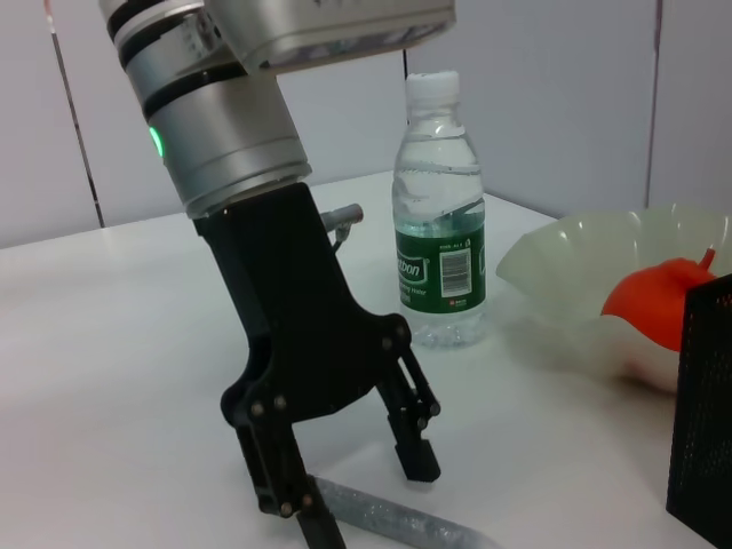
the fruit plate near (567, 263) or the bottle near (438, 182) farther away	fruit plate
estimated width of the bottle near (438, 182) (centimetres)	6
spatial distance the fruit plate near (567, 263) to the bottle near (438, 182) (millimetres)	135
